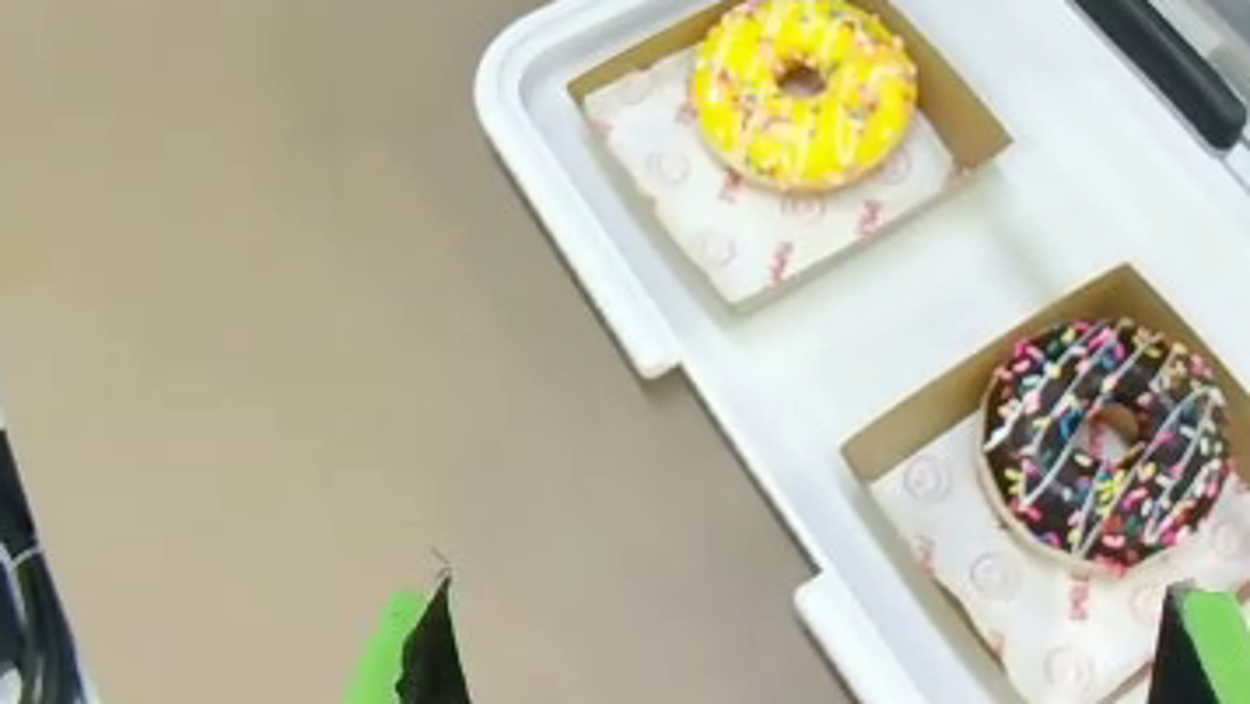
| the yellow donut seen at (807, 85) width, estimated | 9 centimeters |
| deeper object, the chocolate donut seen at (1104, 415) vs the yellow donut seen at (807, 85) | The yellow donut |
